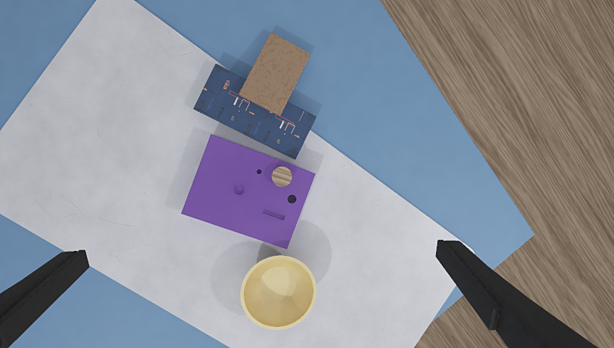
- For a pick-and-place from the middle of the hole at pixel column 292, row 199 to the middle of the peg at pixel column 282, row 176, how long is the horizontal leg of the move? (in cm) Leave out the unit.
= 2.9
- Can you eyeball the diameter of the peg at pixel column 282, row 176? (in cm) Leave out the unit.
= 2.3
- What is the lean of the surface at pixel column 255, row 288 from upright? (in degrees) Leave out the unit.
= 46
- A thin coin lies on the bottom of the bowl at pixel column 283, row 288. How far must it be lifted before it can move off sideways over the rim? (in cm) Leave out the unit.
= 2.4
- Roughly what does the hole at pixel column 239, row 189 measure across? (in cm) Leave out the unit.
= 1.2
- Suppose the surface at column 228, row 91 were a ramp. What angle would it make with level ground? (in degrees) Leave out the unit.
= 0
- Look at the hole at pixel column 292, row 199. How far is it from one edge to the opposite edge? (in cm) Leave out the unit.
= 1.0
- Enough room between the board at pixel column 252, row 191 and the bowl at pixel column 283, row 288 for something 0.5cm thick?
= Yes
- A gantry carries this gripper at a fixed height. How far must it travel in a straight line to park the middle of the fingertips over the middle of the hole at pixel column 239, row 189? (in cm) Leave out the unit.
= 2.8
